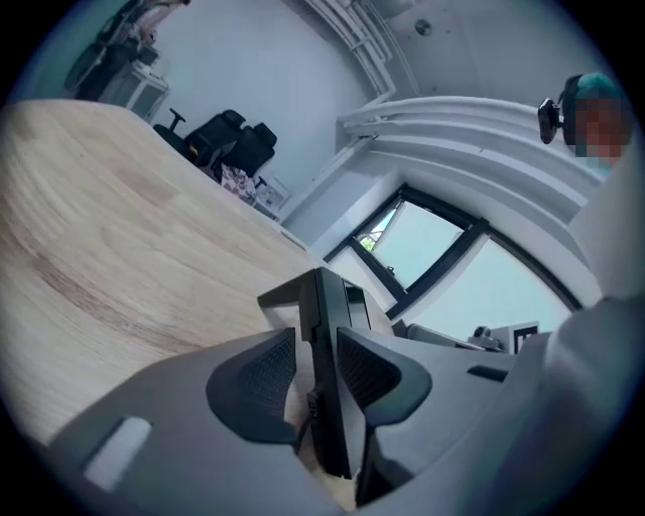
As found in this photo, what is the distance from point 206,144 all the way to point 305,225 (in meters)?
1.370

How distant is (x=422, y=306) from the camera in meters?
0.985

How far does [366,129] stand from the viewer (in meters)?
1.516

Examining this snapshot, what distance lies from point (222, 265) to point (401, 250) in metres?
1.594

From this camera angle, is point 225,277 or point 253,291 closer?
point 225,277

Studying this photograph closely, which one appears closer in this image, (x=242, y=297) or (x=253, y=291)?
(x=242, y=297)

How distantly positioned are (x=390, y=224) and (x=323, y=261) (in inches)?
53.70

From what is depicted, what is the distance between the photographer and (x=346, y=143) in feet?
6.806

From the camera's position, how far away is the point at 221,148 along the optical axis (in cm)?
127.3

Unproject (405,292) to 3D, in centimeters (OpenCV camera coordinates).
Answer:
(63.8, 28.3, 105.9)

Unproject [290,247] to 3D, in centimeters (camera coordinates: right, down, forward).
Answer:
(-9.1, -2.4, 44.3)

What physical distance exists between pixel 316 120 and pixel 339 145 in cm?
51.0

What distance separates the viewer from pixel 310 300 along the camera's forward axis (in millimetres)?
135

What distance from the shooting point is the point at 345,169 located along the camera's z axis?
1.992 m

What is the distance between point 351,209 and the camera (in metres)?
1.493

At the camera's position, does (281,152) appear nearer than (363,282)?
No

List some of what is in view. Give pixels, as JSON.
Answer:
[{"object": "telephone handset", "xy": [328, 373]}]

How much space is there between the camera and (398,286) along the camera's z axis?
3.723 ft
